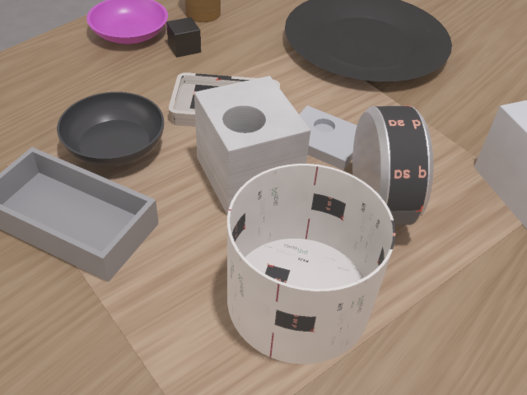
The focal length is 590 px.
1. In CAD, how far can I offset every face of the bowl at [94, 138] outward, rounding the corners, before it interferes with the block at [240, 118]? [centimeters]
2.7
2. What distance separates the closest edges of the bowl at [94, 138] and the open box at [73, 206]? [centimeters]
1.1
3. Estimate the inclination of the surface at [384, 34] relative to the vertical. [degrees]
90
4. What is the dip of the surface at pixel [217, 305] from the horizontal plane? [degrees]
0
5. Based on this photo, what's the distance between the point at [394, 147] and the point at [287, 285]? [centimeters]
13.0
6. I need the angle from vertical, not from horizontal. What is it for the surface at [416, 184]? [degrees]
27
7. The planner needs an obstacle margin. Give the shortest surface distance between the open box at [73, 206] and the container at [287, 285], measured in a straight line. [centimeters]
6.9
